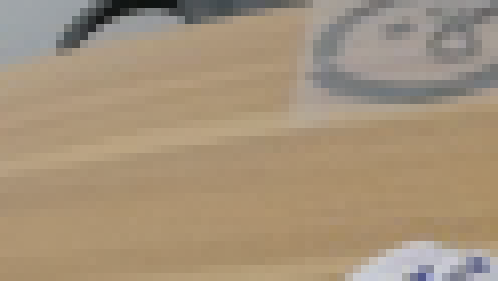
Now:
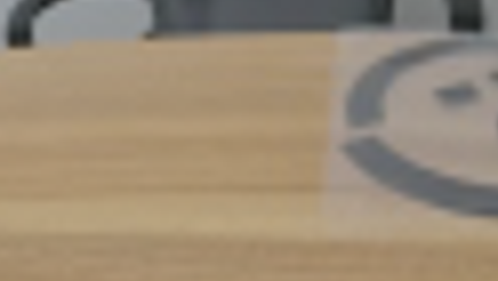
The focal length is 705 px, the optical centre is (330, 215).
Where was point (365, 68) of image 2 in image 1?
[331, 22]
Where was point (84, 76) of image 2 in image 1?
[120, 61]
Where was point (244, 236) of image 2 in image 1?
[236, 139]
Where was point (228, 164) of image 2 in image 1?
[227, 99]
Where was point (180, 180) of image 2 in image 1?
[192, 113]
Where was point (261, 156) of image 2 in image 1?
[250, 90]
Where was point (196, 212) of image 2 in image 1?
[203, 130]
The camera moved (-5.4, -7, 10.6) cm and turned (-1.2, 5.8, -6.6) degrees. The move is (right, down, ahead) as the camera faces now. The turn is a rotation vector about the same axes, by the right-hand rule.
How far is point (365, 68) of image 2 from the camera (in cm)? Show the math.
In image 1: (331, 22)
Lens distortion: too large to triangulate
Depth ~ 39.5 cm
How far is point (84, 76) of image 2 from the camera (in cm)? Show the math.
In image 1: (120, 61)
Lens distortion: too large to triangulate
Depth ~ 41.5 cm
